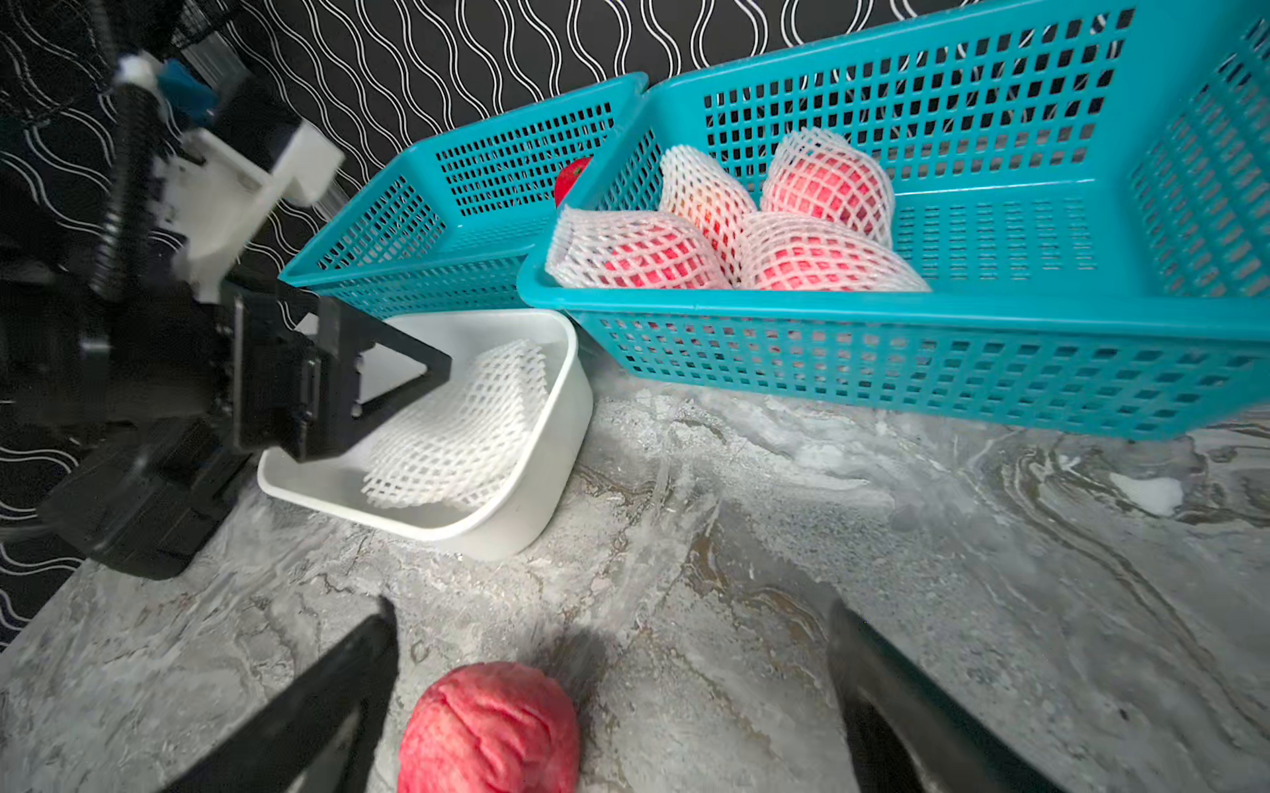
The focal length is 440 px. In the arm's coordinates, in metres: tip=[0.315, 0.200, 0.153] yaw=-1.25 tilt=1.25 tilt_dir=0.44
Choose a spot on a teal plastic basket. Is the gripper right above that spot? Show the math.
Teal plastic basket: pixel (1065, 127)
Spot straight below the gripper: (727, 745)
Error right in the picture ≈ 0.277 m
Error up in the picture ≈ 0.291 m
Picture right, in the arm's axes = (cos(yaw), sin(yaw)) = (cos(-1.25), sin(-1.25)) = (0.315, -0.949)
Picture up, in the arm's axes = (-sin(yaw), cos(yaw)) = (0.949, 0.315)
Move = error right × picture right + error up × picture up = 0.277 × (0.315, -0.949) + 0.291 × (0.949, 0.315) = (0.363, -0.171) m
Goal = tip + move = (0.315, 0.200) + (0.363, -0.171) = (0.678, 0.029) m
Distance to move = √(0.363² + (-0.171)²) = 0.401 m
Lined up (within 0.02 m)? 0.401 ≥ 0.02, so no
